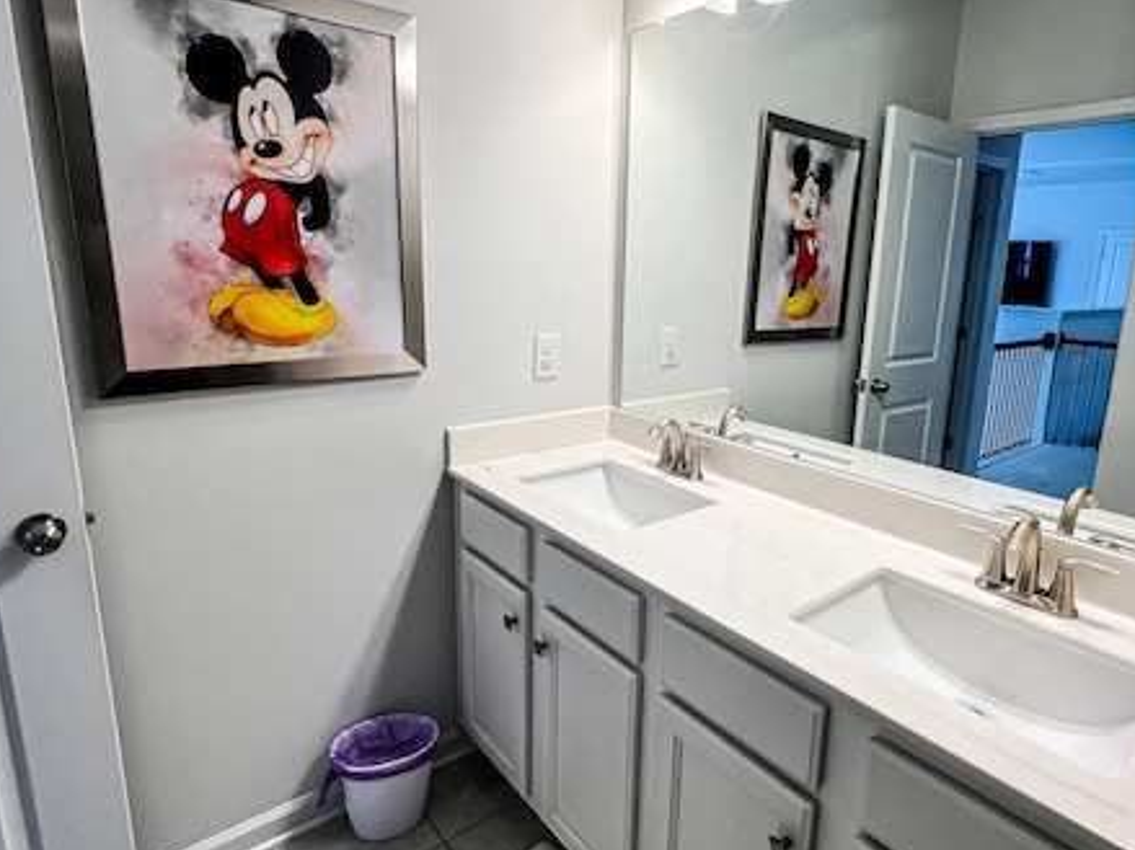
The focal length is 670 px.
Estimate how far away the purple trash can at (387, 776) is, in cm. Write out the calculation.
Endpoints: (380, 713), (380, 841)
Actual span ≈ 31.0 cm
Span in pixels = 841 − 713 = 128 px
Depth = focal length × actual span / span in pixels = 670 × 31.0 / 128 = 162.3 cm
